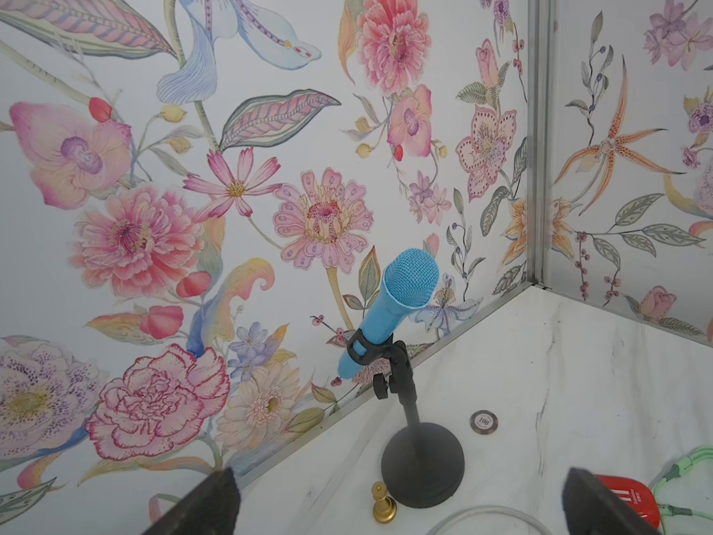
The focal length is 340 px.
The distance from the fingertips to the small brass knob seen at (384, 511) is thirty-seven centimetres.
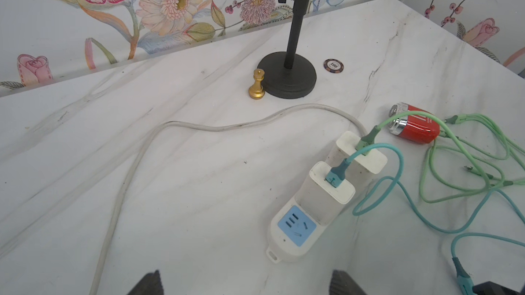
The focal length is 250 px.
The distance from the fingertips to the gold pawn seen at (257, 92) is thirty-six centimetres.
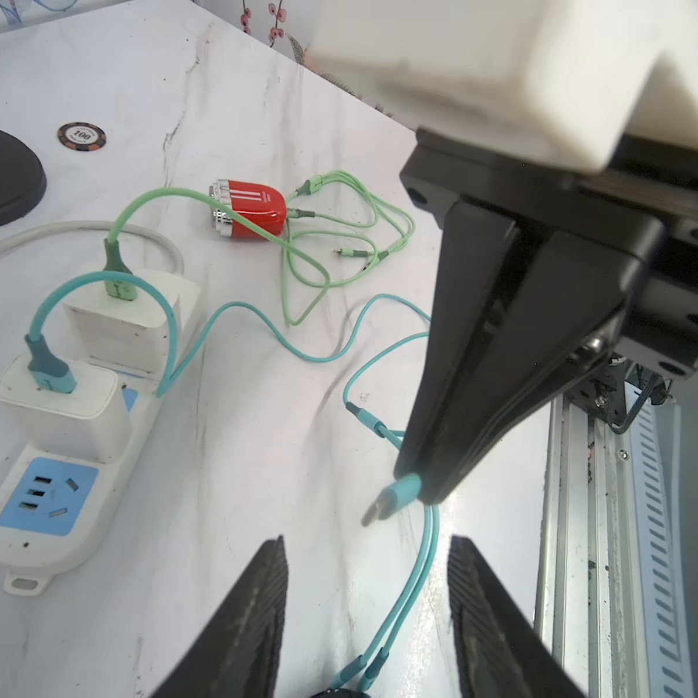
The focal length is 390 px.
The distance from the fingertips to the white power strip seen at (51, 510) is twenty centimetres.
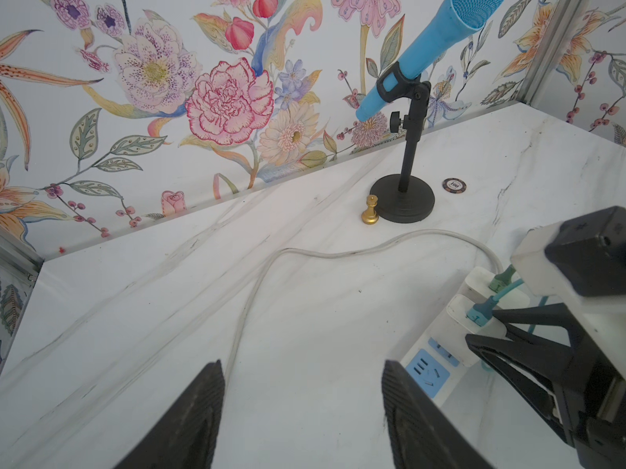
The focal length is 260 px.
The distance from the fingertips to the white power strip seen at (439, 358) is twenty-five centimetres.
